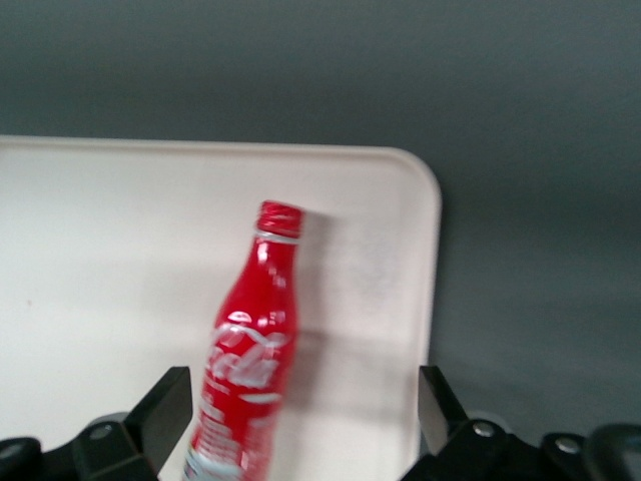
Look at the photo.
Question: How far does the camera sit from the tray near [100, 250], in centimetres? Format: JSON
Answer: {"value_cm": 30.0}

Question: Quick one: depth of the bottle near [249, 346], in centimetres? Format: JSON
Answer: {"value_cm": 22.1}

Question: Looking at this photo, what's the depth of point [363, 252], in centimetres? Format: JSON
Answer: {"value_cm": 26.1}

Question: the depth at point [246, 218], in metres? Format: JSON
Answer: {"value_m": 0.278}

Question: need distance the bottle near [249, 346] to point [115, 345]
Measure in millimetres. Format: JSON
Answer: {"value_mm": 141}

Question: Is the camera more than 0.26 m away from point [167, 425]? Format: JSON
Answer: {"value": false}

